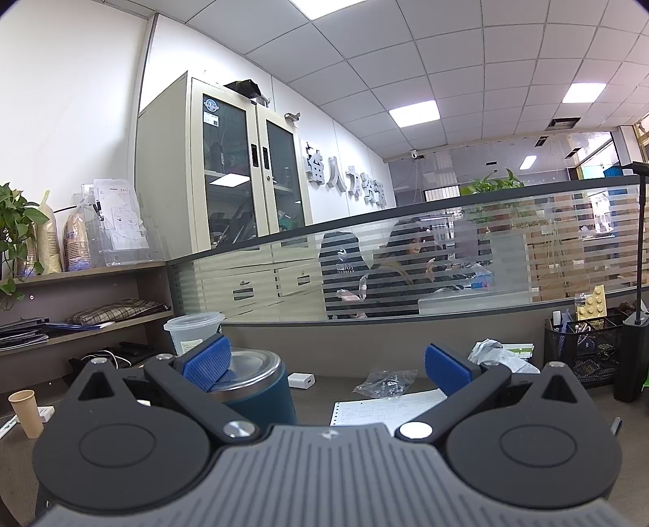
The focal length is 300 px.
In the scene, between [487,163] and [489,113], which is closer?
[489,113]

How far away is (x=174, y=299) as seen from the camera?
0.91 meters

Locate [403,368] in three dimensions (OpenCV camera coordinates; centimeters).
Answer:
(14.9, 19.5, 56.5)

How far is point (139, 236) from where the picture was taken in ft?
2.95

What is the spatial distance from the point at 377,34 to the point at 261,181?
5.164 ft

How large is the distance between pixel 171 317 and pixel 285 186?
0.82m

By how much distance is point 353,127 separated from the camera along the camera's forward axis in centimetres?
344.5

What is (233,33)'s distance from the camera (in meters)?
1.50

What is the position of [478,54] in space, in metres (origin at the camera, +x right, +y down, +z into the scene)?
(1.289, -1.851, 1.849)

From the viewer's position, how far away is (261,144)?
124.0 cm

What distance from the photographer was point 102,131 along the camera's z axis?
922 mm

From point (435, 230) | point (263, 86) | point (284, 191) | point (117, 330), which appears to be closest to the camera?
point (435, 230)

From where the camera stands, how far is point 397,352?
570 millimetres

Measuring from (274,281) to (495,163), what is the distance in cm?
480.5

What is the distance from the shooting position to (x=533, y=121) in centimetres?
316.3

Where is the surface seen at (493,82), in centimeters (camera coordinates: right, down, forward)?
(168.4, -191.5, 230.7)

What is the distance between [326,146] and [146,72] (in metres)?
2.01

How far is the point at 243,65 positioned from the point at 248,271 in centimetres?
188.8

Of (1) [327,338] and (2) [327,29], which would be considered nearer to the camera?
(1) [327,338]

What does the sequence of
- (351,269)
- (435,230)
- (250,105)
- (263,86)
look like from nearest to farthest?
1. (435,230)
2. (351,269)
3. (250,105)
4. (263,86)

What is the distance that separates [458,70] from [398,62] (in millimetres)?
618

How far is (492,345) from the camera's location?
1.252ft

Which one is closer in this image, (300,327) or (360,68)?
(300,327)
